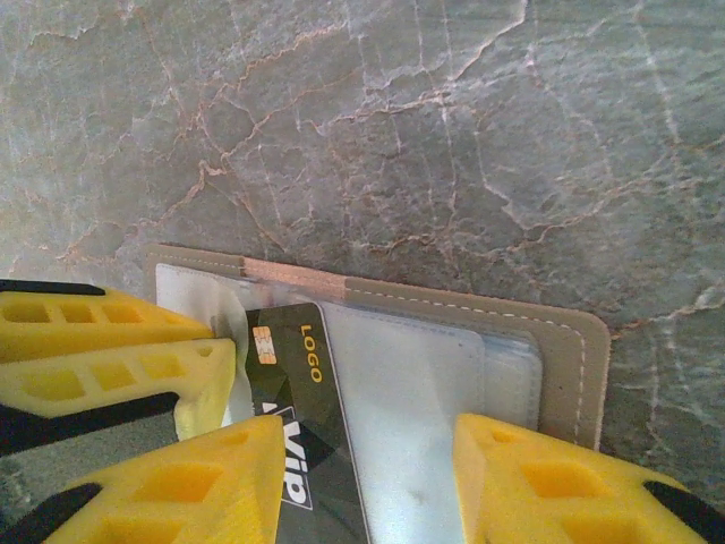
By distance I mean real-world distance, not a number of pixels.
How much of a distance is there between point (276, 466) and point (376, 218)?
2.29 inches

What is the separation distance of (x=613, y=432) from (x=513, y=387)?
1.9 centimetres

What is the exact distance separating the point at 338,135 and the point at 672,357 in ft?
0.272

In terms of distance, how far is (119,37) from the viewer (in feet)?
0.530

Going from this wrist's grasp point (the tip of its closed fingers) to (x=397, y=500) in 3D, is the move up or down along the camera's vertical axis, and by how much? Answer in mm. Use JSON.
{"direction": "down", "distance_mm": 22}

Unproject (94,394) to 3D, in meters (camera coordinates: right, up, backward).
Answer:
(-0.059, -0.027, -0.095)

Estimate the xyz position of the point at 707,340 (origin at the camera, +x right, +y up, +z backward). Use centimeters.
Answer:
(5.5, -1.2, -7.1)

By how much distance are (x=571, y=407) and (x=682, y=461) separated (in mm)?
19

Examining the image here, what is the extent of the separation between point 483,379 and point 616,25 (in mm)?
68

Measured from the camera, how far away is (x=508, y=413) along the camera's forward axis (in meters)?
0.092

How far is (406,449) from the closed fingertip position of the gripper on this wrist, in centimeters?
1.7

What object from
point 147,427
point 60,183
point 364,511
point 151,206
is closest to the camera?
point 147,427

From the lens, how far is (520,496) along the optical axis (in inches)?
2.40

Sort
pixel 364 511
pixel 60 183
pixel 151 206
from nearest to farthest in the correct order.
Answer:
pixel 364 511 → pixel 151 206 → pixel 60 183

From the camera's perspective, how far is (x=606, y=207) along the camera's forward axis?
0.250 ft

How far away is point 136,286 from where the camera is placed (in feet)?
0.613

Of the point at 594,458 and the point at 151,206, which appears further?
the point at 151,206

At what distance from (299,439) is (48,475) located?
0.060 meters

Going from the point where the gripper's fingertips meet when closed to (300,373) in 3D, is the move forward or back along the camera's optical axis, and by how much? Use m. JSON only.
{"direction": "forward", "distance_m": 0.028}

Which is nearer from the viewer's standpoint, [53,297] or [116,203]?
[53,297]

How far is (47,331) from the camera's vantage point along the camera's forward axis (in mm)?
109

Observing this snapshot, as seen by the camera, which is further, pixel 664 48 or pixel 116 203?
pixel 116 203

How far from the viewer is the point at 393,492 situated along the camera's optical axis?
0.109m

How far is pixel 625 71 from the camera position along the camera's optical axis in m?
0.071

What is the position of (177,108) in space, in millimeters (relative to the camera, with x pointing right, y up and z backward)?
(-63, 54, -147)

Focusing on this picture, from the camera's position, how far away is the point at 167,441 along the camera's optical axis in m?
0.099

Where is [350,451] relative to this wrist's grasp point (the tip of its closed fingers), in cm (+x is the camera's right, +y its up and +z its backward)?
(-0.5, -1.2, -2.1)
